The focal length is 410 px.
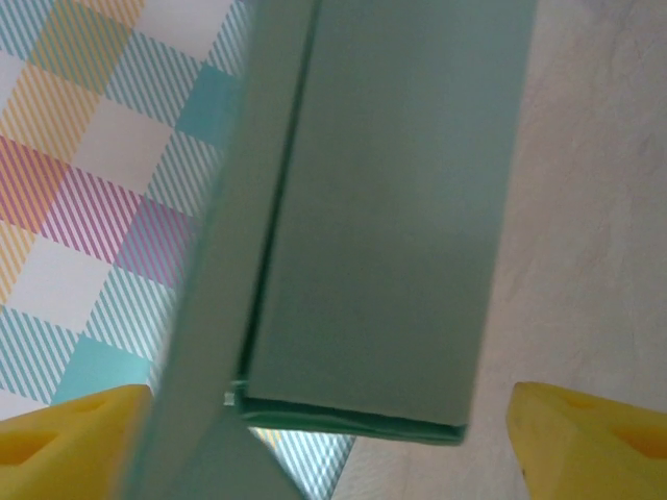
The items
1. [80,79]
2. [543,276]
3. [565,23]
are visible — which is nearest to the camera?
[543,276]

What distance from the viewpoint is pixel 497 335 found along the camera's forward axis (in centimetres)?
30.5

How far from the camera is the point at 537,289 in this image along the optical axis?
28.4 centimetres

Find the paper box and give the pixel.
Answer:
(386, 208)

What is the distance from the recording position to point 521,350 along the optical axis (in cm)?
27.4

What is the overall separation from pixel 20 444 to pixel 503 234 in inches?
14.02

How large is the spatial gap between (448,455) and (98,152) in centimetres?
48.1

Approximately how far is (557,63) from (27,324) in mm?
633

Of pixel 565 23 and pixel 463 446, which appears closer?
pixel 463 446

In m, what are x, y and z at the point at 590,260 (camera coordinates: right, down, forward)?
(0.161, 0.006, 0.248)

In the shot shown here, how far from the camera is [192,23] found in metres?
0.490

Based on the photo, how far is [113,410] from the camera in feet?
0.255

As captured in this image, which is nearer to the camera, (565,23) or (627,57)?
(627,57)

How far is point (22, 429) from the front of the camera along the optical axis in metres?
0.070

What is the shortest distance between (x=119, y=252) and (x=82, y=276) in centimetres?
5.0

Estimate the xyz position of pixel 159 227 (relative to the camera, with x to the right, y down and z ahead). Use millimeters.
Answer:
(-199, -28, 485)

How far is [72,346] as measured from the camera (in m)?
0.474

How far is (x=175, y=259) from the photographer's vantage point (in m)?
0.487
